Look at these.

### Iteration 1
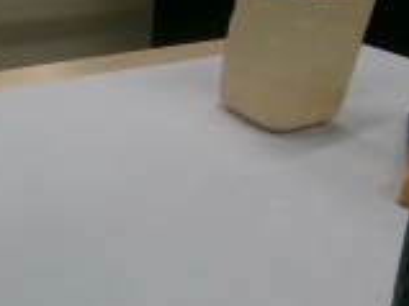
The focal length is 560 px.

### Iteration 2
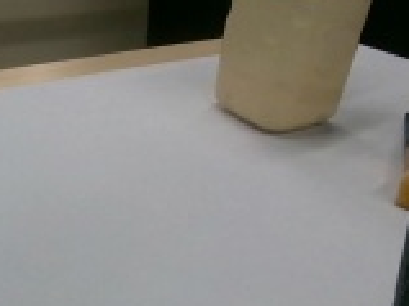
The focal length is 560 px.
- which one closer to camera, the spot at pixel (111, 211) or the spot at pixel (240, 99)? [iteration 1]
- The spot at pixel (111, 211).
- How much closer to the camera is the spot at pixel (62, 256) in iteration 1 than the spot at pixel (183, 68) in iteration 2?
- 30.2 centimetres.
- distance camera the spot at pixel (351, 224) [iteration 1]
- 35.9 centimetres.
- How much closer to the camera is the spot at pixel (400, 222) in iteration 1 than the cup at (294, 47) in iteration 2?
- 5.7 centimetres.
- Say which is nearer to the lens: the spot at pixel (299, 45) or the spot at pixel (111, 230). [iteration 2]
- The spot at pixel (111, 230).
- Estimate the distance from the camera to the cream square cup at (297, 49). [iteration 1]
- 43.2 centimetres.
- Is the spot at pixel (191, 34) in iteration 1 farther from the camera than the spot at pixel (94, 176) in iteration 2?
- Yes.
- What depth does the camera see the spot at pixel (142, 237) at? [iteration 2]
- 30.5 centimetres.
